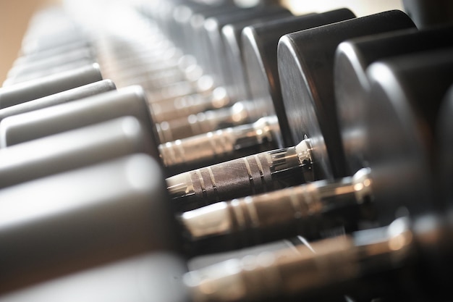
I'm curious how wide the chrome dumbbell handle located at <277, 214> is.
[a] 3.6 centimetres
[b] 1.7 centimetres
a
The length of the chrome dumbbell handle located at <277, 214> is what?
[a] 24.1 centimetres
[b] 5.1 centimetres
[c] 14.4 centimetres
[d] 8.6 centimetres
c
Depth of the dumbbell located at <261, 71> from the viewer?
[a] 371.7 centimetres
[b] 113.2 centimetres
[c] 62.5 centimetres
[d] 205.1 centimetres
b
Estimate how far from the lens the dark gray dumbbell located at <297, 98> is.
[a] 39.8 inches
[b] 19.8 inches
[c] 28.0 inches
a
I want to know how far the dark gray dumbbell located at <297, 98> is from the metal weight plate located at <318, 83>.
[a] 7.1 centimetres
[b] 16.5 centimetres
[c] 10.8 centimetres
a
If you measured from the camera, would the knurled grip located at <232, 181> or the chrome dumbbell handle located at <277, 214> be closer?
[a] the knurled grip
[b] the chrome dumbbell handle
b
